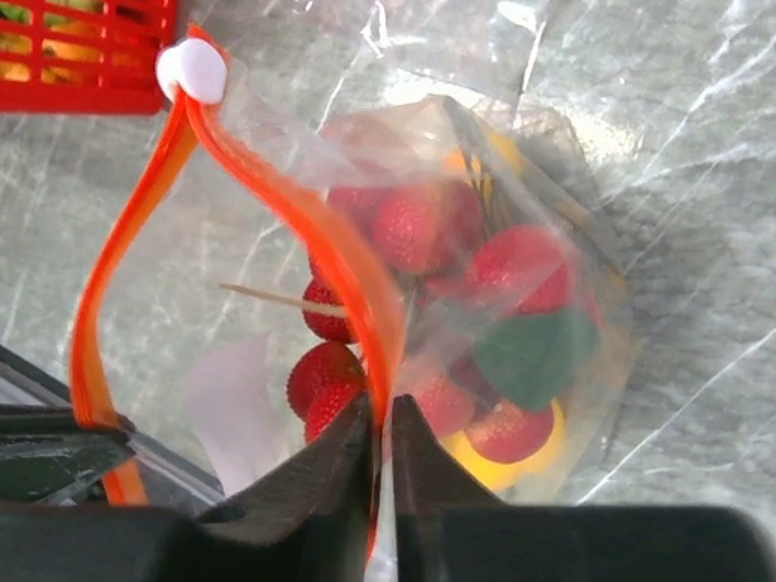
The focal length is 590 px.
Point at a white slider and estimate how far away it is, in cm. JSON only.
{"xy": [192, 71], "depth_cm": 15.6}
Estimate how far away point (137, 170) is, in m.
0.484
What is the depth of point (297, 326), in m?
0.437
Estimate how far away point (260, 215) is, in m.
0.434
